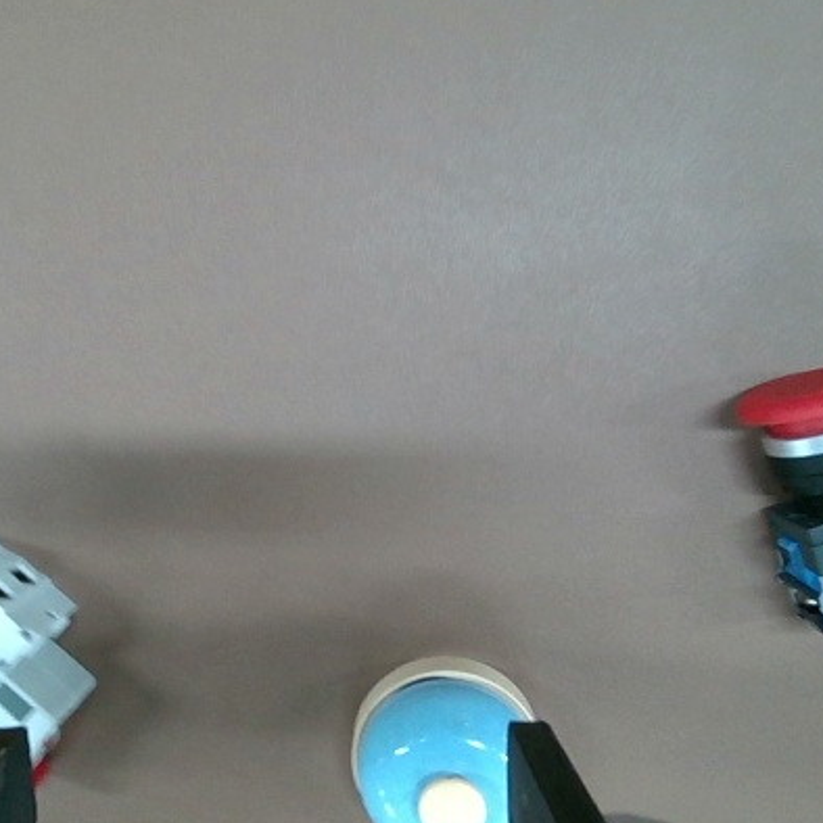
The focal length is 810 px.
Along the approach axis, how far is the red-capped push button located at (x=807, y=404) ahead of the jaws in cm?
6.7 centimeters.
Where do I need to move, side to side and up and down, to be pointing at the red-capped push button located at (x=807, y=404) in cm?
Right: 14.8 centimeters, up: 6.3 centimeters.
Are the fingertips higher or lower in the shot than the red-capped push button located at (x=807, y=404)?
Lower.
